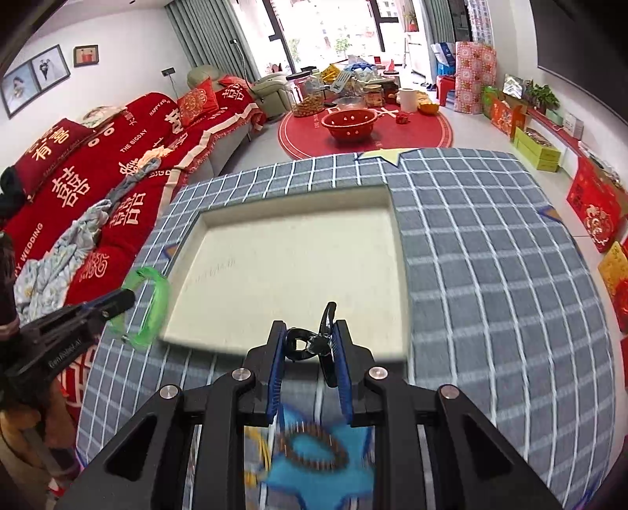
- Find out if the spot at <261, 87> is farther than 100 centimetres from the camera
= Yep.
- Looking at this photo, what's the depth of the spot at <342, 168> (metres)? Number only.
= 0.386
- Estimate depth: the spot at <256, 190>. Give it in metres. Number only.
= 0.409
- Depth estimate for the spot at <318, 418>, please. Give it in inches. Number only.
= 6.9
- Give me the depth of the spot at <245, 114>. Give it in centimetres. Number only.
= 168.9
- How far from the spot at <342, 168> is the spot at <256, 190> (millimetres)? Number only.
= 157
